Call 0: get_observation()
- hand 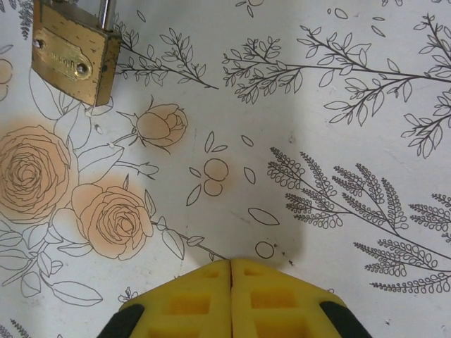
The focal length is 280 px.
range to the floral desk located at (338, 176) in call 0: 9.3 cm
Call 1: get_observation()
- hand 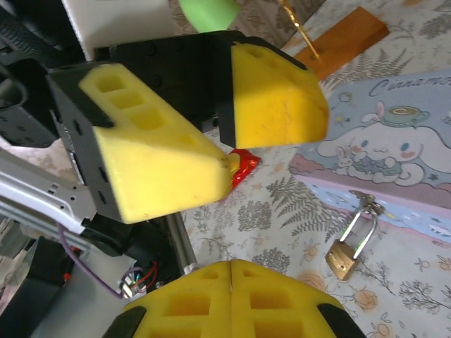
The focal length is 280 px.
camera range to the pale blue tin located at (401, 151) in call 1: 21.7 cm
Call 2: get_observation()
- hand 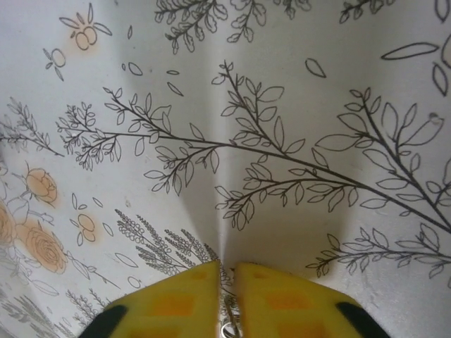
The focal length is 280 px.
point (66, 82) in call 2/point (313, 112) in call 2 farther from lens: point (66, 82) in call 2
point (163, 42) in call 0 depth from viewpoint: 10.3 cm
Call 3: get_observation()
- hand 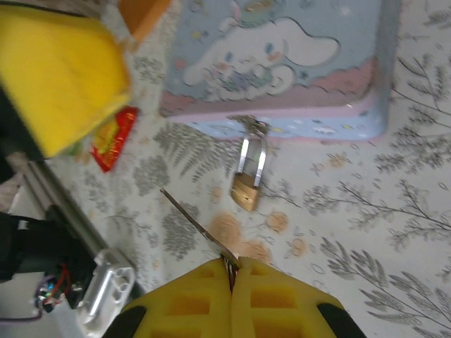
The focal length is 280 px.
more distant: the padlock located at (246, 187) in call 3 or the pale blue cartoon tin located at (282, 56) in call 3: the padlock
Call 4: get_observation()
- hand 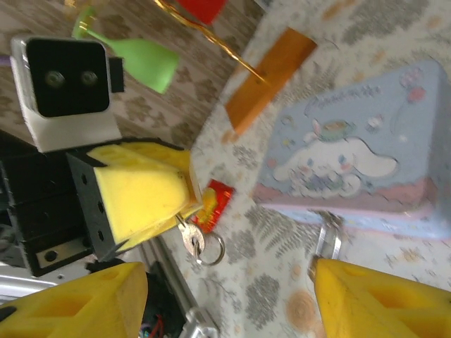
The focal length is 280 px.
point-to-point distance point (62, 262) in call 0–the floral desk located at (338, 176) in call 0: 10.6 cm
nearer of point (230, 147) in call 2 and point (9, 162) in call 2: point (230, 147) in call 2
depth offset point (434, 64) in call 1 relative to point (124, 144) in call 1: 26.3 cm
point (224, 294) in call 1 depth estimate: 6.8 cm
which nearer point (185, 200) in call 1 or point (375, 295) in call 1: point (185, 200) in call 1
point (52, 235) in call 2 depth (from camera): 12.8 cm
